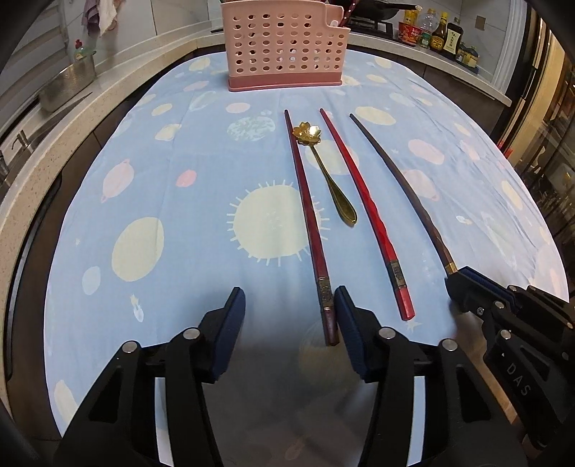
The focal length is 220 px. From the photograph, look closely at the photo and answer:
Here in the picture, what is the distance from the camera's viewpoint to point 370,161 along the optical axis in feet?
0.618

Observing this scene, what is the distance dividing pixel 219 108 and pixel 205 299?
0.231 metres

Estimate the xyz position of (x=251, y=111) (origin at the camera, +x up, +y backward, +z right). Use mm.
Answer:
(144, -232, -43)

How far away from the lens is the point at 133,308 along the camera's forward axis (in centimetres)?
11.4

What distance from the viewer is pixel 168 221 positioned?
5.89 inches

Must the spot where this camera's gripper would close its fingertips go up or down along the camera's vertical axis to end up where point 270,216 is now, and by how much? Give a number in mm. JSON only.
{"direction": "up", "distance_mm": 46}

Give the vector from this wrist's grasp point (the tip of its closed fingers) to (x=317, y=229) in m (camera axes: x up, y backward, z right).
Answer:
(0.038, -0.017, 0.020)

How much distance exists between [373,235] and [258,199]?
0.284 feet

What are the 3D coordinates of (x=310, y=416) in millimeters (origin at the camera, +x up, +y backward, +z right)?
(-97, -86, 12)

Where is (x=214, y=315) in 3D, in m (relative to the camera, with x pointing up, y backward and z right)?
(-0.037, -0.090, -0.033)

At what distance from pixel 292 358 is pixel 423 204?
15.8cm

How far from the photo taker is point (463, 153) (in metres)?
0.216

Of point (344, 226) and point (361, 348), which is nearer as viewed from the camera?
point (361, 348)

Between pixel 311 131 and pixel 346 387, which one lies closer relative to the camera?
pixel 346 387

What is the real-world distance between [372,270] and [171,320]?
0.423ft

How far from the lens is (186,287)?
0.124 m

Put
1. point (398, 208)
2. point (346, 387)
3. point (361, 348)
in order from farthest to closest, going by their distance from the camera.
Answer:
point (398, 208) > point (346, 387) > point (361, 348)

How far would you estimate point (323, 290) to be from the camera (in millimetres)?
124

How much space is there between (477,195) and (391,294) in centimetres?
17.2

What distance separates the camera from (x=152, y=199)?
0.161m

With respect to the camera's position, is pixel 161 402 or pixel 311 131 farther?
pixel 311 131

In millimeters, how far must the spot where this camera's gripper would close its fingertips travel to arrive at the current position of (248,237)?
43

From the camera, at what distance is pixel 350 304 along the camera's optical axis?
0.099 meters

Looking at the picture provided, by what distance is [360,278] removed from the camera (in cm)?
13.0

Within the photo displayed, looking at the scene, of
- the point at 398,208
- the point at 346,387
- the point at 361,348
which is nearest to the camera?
the point at 361,348

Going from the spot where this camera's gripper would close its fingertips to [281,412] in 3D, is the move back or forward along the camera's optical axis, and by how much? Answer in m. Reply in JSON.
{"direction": "back", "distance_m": 0.043}

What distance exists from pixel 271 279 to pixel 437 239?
13.0 cm
